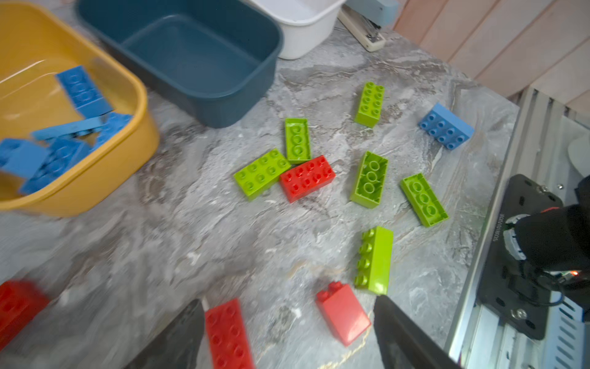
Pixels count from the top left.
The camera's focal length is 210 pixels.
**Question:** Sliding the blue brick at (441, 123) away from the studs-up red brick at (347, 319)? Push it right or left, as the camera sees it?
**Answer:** right

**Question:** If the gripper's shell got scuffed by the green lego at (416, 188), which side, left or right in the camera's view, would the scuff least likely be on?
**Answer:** left

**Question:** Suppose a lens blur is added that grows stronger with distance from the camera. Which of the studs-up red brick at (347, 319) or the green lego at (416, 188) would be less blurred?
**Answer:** the studs-up red brick

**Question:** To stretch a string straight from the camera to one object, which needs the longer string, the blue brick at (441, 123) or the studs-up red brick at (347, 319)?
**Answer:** the blue brick

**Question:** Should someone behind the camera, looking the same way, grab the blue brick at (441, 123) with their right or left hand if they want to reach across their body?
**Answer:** left

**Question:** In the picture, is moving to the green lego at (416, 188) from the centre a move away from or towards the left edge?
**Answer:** away from

